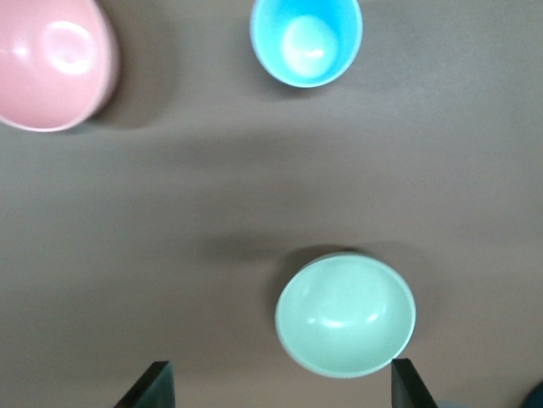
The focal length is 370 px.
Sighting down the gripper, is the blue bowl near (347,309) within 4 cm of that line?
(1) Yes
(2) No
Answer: 2
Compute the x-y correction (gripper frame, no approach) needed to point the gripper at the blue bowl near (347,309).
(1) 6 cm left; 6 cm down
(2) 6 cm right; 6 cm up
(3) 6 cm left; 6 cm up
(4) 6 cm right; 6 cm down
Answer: 4
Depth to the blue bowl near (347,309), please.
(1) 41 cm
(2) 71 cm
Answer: 1
